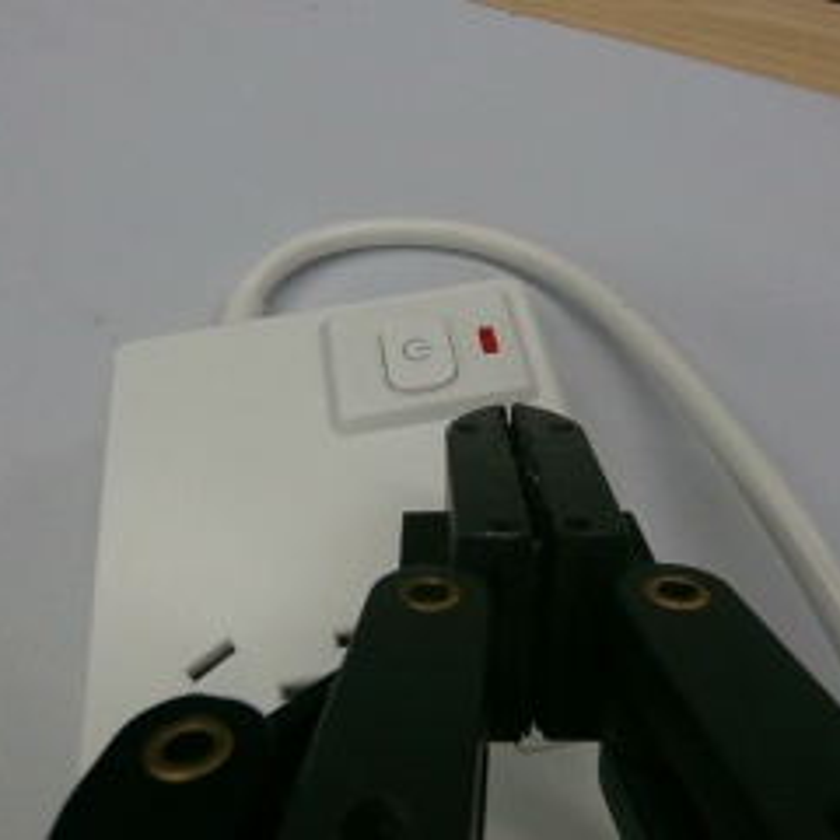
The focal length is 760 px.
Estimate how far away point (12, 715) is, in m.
0.136
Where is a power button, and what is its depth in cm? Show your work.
Location: (421, 369)
Edges: (383, 353), (453, 353)
Span in the image = 453 - 383 = 70 px
Actual span ~ 1.3 cm
Depth = focal length * actual span / span in the image = 760 * 1.3 / 70 = 14.1 cm
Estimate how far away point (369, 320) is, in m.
0.151
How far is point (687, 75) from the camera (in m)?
0.237
